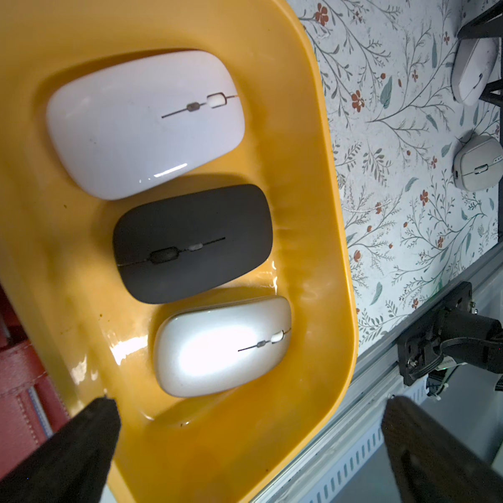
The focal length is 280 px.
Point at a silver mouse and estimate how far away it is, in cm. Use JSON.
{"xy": [220, 344], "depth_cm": 18.2}
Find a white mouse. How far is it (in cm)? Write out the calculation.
Position in the image: (148, 117)
Edge pixels: (58, 155), (234, 84)
Apparent span = sqrt((234 - 58)^2 + (155 - 84)^2) = 190 px
Physical span ≈ 10.5 cm
Distance from the camera = focal length * physical span / apparent span = 280 * 10.5 / 190 = 15.5 cm
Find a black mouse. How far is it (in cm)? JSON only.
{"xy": [195, 239], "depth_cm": 16.3}
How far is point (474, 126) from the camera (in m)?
0.406
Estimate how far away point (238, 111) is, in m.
0.178
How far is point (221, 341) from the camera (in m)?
0.182
